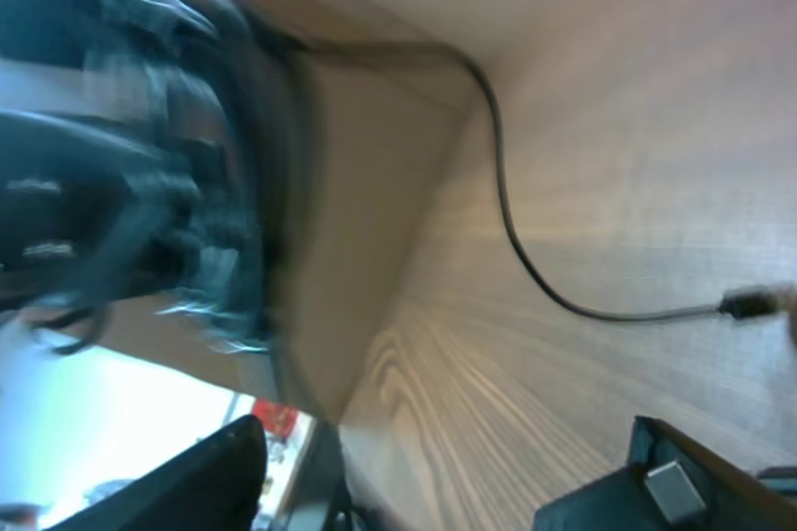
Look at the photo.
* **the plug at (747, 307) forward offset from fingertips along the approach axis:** 12.0 centimeters.
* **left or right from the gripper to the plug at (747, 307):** Right.
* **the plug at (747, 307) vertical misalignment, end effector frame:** 3.8 centimeters down.
